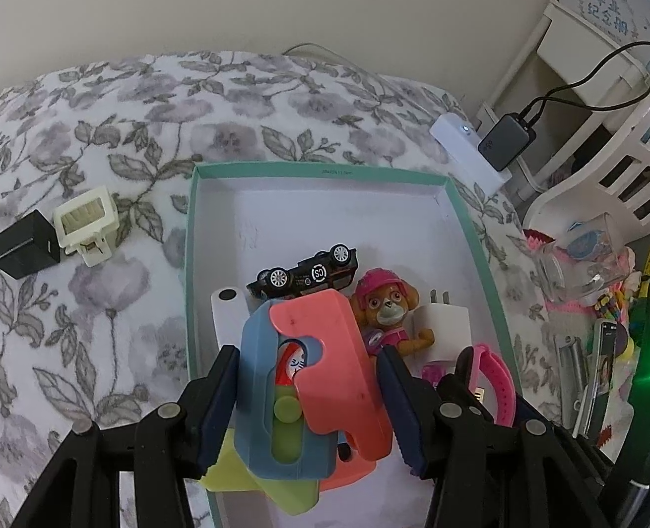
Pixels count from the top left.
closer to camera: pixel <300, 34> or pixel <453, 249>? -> Pixel <453, 249>
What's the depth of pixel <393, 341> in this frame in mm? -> 184 millimetres
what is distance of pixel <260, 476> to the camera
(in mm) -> 89 millimetres
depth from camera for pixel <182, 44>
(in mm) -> 331 millimetres
